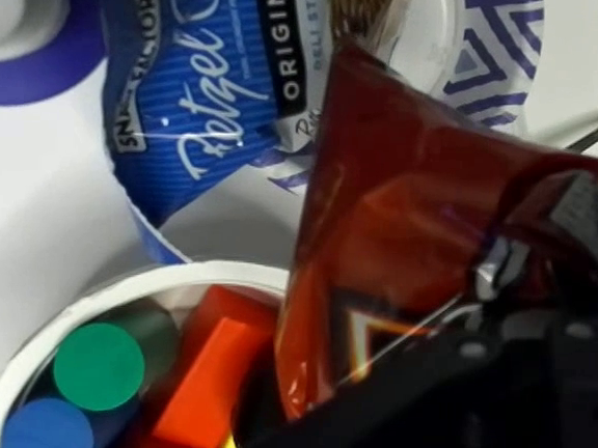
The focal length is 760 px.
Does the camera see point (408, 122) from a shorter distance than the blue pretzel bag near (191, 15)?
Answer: yes
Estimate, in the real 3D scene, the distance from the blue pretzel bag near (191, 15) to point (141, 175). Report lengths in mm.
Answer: 51mm
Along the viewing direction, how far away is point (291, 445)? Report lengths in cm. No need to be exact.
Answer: 10cm
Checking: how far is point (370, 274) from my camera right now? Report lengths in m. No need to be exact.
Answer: 0.17m
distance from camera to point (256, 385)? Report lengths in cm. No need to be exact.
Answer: 31cm
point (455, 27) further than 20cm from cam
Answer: yes
